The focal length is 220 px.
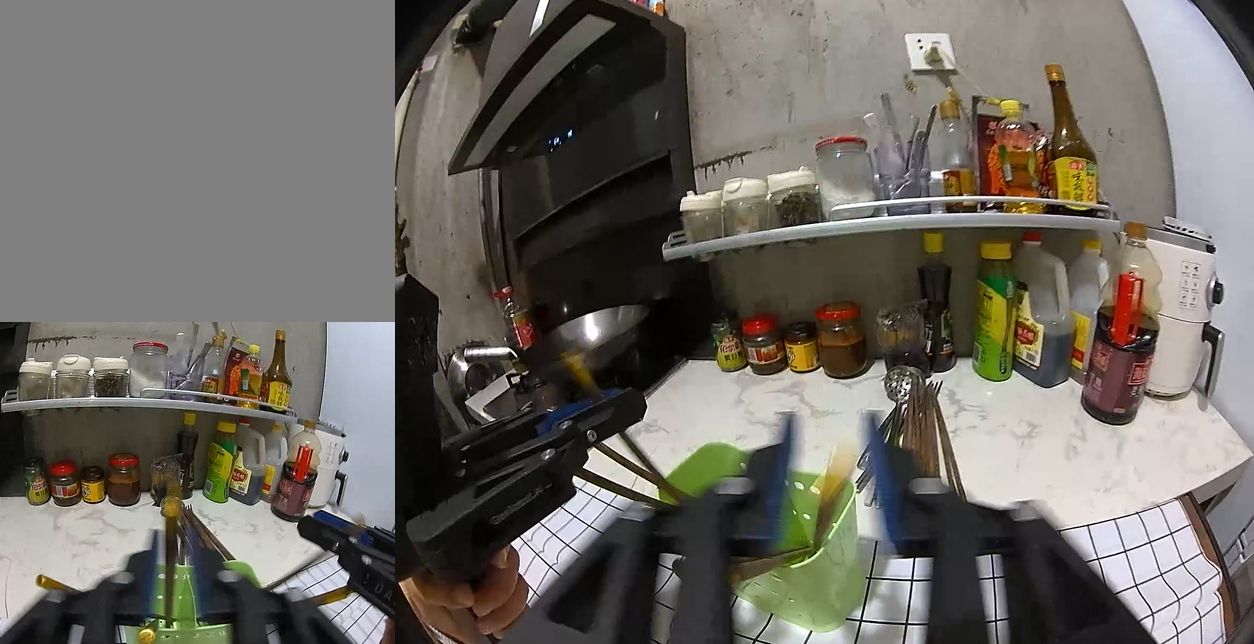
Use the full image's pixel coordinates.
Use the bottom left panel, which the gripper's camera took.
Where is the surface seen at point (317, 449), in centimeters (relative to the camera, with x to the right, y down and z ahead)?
(34.8, -9.4, 55.7)

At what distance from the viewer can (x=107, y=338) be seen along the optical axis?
0.447 m

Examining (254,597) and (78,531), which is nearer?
(254,597)

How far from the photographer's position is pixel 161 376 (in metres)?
0.472

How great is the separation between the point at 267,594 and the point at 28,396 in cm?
52.9

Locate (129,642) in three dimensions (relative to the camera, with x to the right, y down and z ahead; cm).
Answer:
(-6.5, 16.7, 17.7)

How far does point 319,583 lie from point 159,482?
1.566 ft

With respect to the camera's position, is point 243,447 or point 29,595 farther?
point 243,447

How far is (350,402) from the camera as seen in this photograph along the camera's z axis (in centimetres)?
65.8

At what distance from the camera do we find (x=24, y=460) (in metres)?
0.464

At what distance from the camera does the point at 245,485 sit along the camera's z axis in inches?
26.30

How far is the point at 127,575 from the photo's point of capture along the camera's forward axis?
7.7 cm

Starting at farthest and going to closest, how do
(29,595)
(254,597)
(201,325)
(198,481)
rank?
(198,481) → (201,325) → (29,595) → (254,597)

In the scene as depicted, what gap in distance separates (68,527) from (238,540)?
40.2 centimetres

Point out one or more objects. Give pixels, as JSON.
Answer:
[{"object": "white fridge", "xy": [378, 402]}]

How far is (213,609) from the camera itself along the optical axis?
0.214ft

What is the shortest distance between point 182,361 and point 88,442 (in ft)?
1.074

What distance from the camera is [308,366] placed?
0.718 m
